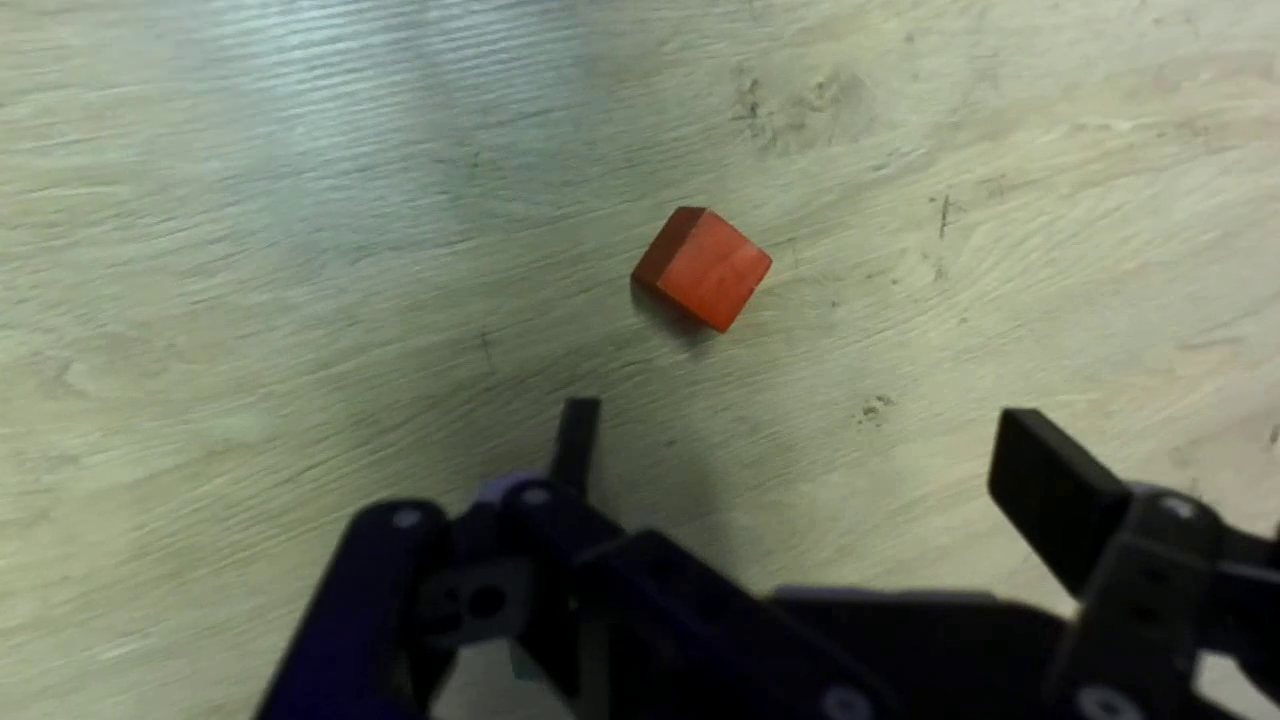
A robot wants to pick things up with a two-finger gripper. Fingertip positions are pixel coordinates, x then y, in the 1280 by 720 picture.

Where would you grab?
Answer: [[607, 249], [772, 287]]

